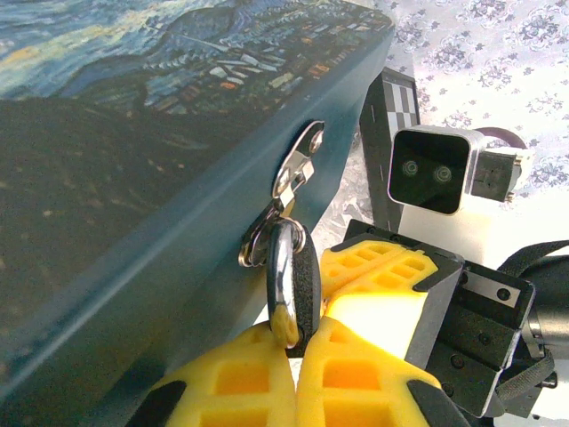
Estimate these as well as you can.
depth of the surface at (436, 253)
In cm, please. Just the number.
16.9

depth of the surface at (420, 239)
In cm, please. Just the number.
20.4

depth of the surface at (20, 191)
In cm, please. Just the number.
4.7

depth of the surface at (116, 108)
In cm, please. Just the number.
6.1

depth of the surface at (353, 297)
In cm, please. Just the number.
13.0

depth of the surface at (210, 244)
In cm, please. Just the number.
6.1

